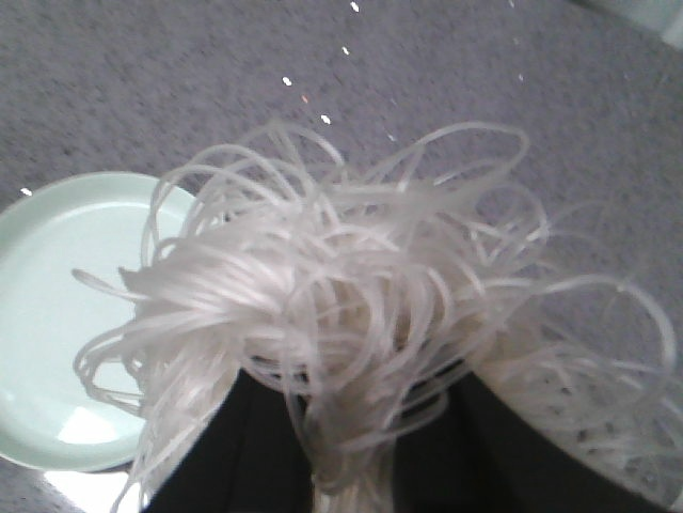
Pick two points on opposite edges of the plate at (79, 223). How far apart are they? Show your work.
Actual span ≈ 18.5 cm
Edges: (62, 469), (79, 175)
Span in pixels = sqrt((79 - 62)^2 + (469 - 175)^2) = 294 px
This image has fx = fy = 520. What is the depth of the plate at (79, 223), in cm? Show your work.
Distance from the camera = focal length * actual span / span in pixels = 520 * 18.5 / 294 = 32.7 cm
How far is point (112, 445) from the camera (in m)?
0.300
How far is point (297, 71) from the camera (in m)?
0.436
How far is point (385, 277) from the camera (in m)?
0.104
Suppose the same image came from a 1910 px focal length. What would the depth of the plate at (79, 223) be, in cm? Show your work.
Distance from the camera = focal length * actual span / span in pixels = 1910 * 18.5 / 294 = 120.2 cm
